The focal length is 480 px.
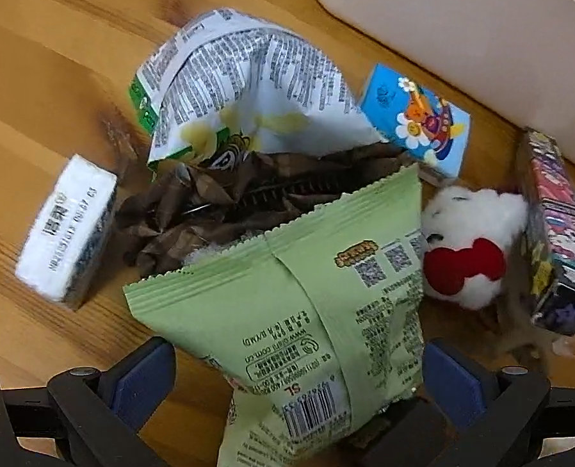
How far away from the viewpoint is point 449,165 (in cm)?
23.3

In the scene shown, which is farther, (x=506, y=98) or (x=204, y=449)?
(x=506, y=98)

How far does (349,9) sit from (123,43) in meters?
0.12

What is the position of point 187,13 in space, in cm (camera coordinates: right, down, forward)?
(-5.6, -12.1, 23.8)

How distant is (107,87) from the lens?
0.705 ft

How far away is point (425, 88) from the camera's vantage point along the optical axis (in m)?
0.24

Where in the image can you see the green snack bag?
[301,298]

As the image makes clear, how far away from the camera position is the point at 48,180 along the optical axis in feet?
0.64

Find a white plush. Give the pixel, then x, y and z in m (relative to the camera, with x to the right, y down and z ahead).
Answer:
[471,241], at (0.082, 0.003, 0.202)

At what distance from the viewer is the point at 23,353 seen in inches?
6.73

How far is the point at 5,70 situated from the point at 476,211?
9.66 inches

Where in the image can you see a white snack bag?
[237,93]

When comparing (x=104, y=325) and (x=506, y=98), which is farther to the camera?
(x=506, y=98)

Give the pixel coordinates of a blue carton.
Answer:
(413, 123)

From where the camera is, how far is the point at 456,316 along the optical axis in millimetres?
226

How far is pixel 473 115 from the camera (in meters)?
0.27

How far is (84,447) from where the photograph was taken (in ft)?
0.24

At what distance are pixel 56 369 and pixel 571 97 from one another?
0.973 ft

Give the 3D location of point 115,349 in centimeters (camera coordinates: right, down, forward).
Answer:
(-7.0, 4.7, 18.1)

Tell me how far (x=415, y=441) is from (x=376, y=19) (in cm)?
21.4

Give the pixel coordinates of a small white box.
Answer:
[67,229]

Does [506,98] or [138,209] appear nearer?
[138,209]
